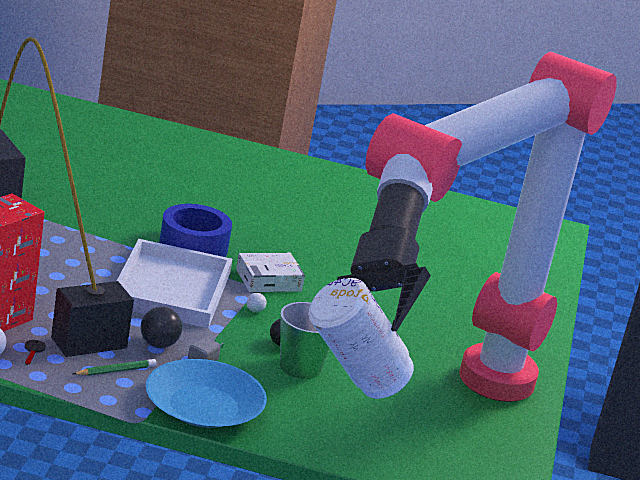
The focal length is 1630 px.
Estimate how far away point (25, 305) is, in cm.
219.7
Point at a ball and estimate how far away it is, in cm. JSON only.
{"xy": [256, 302], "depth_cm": 233.2}
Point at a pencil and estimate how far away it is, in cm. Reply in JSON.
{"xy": [117, 367], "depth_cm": 213.9}
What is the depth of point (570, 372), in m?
4.178
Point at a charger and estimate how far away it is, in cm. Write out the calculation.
Location: (205, 349)
Endpoints: (189, 347), (219, 349)
Span in the image = √((219 - 189)² + (349 - 347)²) = 30 px
Real span ≈ 4.2 cm
Depth = focal length · real span / span in the image = 1630 · 4.2 / 30 = 228.2 cm
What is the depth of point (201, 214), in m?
2.512
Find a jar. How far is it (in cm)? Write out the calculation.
Location: (361, 337)
Endpoints: (326, 285), (396, 391)
Span in the image = √((396 - 326)² + (391 - 285)²) = 127 px
Real span ≈ 14.3 cm
Depth = focal length · real span / span in the image = 1630 · 14.3 / 127 = 183.5 cm
